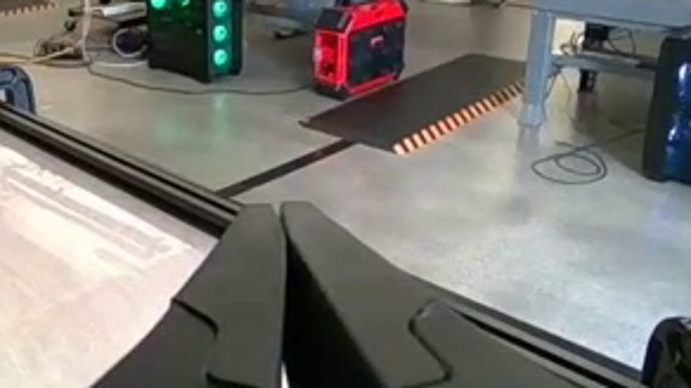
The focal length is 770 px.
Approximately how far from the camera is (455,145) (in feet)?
10.71

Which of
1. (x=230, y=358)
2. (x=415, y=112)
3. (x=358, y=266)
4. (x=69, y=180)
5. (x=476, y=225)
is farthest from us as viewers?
(x=415, y=112)

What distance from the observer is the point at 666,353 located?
407 millimetres

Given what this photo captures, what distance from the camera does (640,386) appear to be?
0.40m

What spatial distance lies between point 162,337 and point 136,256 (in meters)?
0.41

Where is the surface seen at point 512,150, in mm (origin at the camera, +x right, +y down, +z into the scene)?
(643, -183, 3243)

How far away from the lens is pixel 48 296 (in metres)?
0.41

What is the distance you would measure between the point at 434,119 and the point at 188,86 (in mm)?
1226

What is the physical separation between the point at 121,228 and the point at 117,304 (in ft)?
0.28

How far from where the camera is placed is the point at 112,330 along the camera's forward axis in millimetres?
393

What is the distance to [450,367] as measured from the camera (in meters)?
0.07

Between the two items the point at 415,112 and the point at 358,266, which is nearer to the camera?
the point at 358,266

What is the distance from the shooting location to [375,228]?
100.94 inches

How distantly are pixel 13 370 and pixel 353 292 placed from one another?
0.33m

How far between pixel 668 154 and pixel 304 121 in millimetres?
1394

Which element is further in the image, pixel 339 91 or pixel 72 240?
pixel 339 91

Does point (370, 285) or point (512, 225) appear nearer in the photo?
point (370, 285)

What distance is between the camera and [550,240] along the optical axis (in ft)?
8.43

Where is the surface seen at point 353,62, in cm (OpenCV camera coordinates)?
(2.8, -63.1, 371.2)

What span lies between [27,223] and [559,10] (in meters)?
3.07

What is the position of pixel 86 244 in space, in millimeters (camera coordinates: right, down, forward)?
(-163, 33, 467)

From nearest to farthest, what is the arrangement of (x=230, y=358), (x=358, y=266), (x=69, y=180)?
(x=230, y=358) → (x=358, y=266) → (x=69, y=180)

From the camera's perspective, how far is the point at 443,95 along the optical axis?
3846mm
